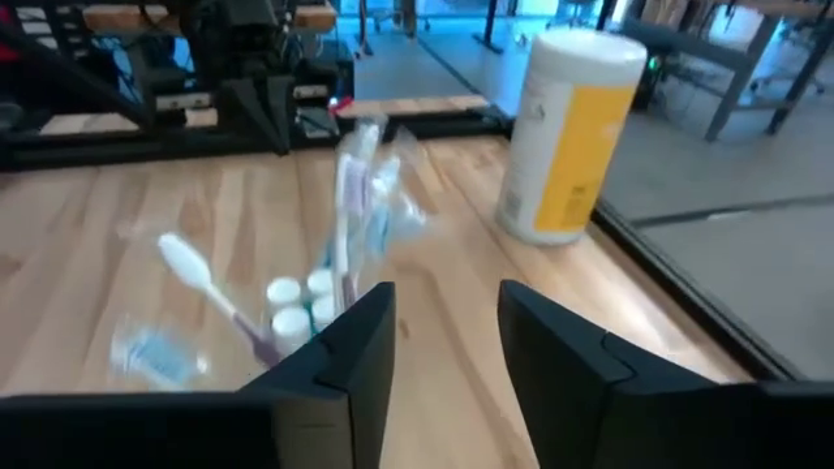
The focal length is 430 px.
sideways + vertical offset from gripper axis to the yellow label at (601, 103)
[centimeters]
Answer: Right by 16.1 cm, up by 2.8 cm.
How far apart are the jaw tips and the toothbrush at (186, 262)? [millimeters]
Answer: 142 mm.
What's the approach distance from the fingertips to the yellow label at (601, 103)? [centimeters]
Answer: 31.1 cm.
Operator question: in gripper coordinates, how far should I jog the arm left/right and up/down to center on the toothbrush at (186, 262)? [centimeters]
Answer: Left by 11.5 cm, down by 2.6 cm.
